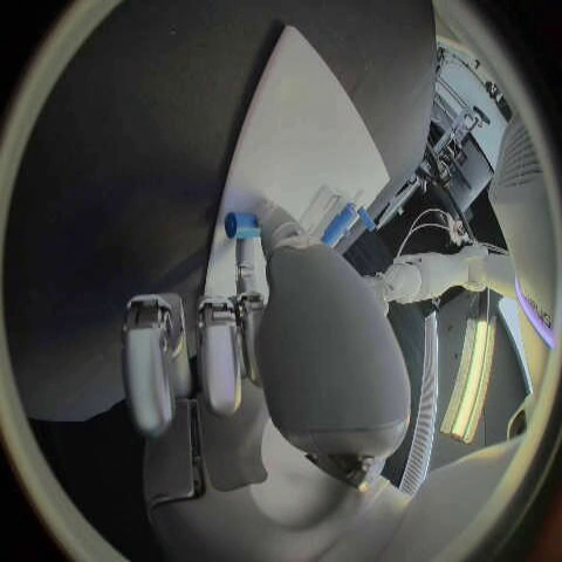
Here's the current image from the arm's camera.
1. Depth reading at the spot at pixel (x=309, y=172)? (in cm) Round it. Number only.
12
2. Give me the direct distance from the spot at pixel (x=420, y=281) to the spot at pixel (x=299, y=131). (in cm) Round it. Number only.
48
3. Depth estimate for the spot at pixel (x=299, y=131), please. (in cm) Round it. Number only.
9
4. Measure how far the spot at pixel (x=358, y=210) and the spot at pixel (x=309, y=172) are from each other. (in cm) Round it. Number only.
21
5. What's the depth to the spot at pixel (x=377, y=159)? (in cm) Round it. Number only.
18
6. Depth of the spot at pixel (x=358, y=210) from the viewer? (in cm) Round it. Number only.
28
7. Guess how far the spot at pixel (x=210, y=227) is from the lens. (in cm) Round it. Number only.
11
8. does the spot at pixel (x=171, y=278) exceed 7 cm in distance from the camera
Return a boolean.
true
